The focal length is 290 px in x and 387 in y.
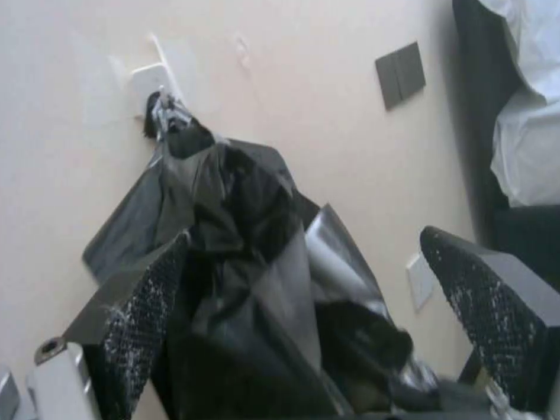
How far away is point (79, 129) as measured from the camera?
13.64 inches

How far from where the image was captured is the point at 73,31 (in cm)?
34.9

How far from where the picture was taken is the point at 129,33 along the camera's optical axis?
0.378 metres

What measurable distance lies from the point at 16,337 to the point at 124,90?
24.4cm

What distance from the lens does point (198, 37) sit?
42.7cm

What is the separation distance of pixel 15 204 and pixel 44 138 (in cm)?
6.3

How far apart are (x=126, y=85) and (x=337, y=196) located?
37.3 centimetres

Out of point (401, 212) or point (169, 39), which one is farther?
point (401, 212)

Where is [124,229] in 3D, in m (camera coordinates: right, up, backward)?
(-0.158, -0.015, -0.292)

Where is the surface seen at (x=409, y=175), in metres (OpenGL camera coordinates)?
(0.300, 0.060, -0.666)

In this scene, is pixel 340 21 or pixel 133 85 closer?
pixel 133 85

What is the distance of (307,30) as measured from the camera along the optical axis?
1.745ft

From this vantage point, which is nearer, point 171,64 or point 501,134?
point 171,64

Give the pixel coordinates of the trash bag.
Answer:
(275,305)

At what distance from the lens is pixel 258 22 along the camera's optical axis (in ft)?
1.580

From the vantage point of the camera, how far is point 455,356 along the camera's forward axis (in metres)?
0.736

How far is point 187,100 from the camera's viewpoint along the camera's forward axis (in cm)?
41.3

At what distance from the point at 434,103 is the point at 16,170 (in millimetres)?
814
